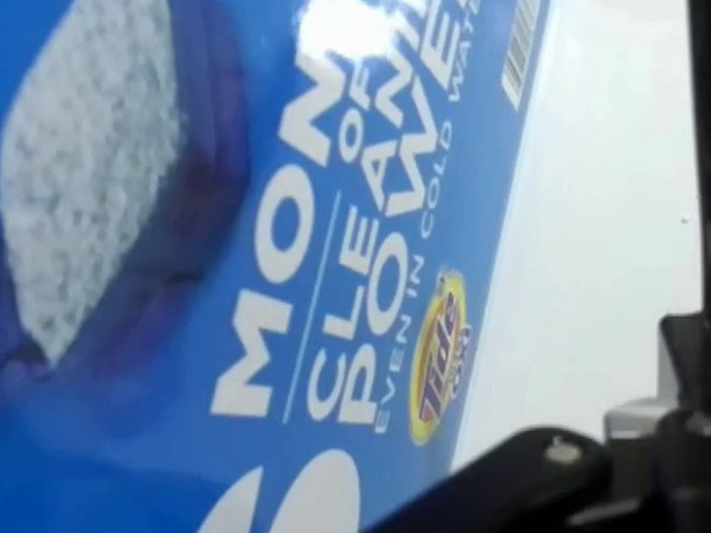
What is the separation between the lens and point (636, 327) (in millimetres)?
307

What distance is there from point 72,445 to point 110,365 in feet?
0.037

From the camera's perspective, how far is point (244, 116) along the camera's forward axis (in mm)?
162

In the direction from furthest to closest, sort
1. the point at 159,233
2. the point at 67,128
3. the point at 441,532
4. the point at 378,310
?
1. the point at 378,310
2. the point at 159,233
3. the point at 67,128
4. the point at 441,532

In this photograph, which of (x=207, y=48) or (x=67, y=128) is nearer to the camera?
(x=67, y=128)

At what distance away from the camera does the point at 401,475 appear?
268 millimetres

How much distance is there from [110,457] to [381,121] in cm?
9.6

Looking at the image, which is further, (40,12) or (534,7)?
(534,7)

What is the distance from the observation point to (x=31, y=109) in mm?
120

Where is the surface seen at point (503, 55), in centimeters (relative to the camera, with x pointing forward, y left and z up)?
(29.0, -4.3, 6.2)

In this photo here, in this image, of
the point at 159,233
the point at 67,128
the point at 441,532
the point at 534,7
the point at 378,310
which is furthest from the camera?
the point at 534,7

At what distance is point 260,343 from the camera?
7.10 inches

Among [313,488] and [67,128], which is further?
[313,488]

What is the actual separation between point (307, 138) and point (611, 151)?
0.170 meters

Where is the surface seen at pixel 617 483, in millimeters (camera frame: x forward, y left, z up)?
(119, -32, -27)

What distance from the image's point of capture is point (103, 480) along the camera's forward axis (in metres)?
0.146

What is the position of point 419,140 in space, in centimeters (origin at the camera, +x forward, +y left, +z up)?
(23.5, -1.5, 3.0)

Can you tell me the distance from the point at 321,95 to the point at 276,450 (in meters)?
0.067

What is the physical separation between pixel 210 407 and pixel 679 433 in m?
0.079

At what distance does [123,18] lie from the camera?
0.132 meters

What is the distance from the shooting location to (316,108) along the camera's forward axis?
0.184 m

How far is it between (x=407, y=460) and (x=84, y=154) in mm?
163

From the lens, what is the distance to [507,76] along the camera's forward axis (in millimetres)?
297
